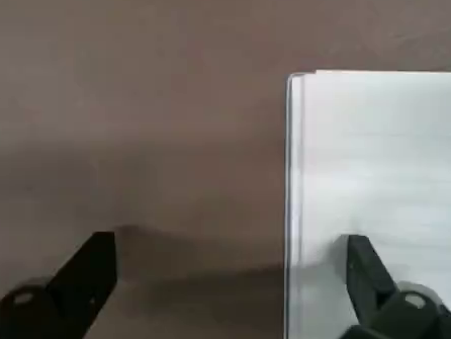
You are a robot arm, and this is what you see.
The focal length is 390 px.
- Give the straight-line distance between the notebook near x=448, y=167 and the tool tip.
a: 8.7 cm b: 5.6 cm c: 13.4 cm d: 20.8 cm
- a
